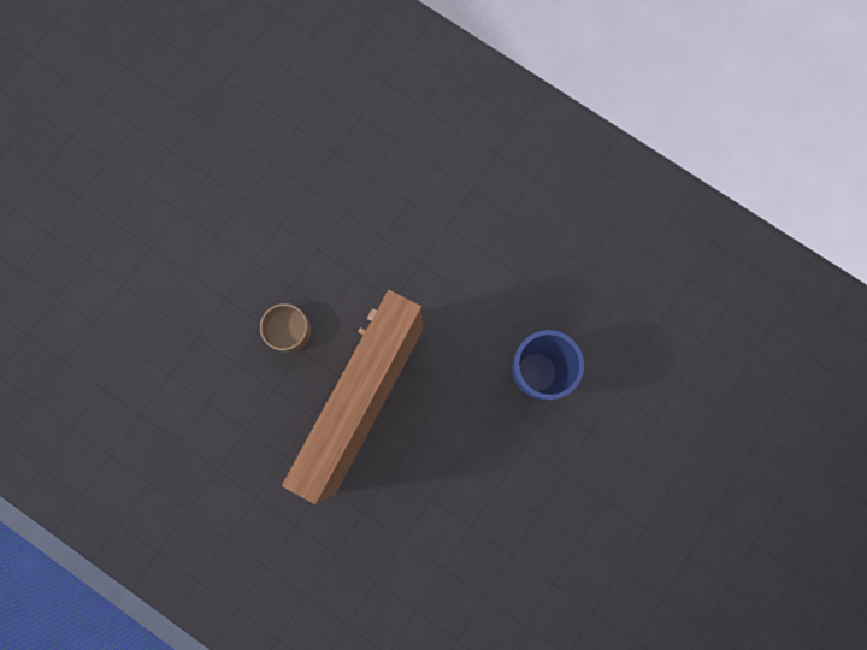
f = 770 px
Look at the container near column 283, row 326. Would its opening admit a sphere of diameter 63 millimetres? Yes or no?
No.
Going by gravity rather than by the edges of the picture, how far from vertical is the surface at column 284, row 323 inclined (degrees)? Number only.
90
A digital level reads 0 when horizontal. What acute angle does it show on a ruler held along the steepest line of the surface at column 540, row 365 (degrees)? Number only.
0
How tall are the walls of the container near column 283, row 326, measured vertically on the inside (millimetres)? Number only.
21
